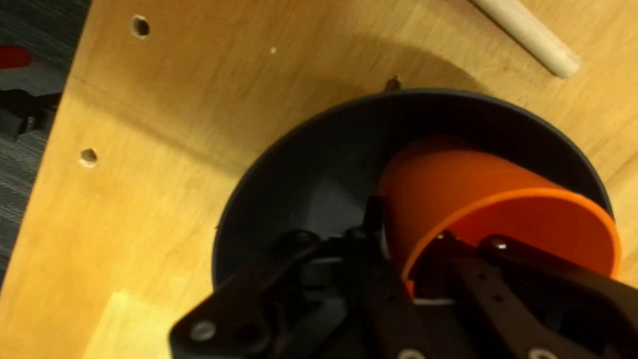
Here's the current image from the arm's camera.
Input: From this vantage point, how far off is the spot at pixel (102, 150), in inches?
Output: about 8.5 in
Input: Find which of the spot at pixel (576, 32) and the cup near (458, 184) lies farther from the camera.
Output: the spot at pixel (576, 32)
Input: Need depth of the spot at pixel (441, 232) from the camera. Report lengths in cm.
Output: about 12.8 cm
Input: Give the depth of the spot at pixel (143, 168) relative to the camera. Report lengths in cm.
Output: about 21.8 cm
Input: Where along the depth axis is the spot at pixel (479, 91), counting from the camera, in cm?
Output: about 19.4 cm
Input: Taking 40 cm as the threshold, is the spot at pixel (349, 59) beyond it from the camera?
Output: no
